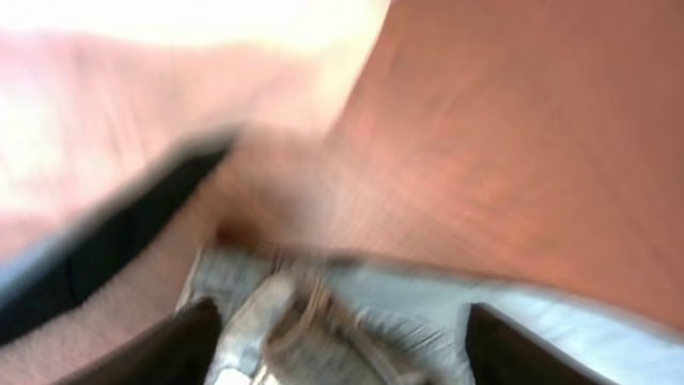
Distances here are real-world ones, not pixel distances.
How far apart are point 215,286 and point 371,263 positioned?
93 mm

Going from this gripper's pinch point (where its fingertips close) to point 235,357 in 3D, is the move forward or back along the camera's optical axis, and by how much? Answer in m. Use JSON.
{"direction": "forward", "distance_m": 0.076}

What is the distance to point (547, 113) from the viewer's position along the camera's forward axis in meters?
0.25

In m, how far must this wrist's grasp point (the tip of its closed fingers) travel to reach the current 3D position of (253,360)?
0.10

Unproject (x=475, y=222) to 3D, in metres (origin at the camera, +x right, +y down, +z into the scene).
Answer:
(0.090, 0.020, 0.237)

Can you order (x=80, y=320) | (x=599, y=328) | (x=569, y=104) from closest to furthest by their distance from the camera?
(x=80, y=320), (x=569, y=104), (x=599, y=328)

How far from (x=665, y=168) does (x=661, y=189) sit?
18mm

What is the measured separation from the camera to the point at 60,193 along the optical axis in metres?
0.13

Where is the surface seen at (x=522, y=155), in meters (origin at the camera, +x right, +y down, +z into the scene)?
(0.127, -0.027, 0.245)

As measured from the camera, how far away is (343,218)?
0.687ft

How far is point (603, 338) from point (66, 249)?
0.38 meters

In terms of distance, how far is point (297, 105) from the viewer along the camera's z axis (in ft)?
0.57

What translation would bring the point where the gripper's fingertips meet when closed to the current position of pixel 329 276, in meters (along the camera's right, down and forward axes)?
(-0.007, 0.016, 0.113)

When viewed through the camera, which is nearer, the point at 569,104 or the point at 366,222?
the point at 366,222

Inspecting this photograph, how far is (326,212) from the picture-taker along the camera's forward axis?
206mm

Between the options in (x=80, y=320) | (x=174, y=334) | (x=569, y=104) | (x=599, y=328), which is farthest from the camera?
(x=599, y=328)

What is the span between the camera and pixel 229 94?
151 mm

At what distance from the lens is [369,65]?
20.7 cm

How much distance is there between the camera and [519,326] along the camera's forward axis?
0.26m

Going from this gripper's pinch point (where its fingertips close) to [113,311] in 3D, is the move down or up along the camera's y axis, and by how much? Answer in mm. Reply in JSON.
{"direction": "down", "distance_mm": 27}

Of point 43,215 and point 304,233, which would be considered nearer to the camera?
point 43,215

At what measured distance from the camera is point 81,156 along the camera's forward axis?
13.5 centimetres

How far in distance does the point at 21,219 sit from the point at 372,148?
16.5 centimetres

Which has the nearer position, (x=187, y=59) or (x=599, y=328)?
(x=187, y=59)

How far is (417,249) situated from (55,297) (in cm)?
19.5

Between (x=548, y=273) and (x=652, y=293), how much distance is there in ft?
0.39

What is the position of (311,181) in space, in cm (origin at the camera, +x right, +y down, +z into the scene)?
(-1.8, -0.7, 20.2)
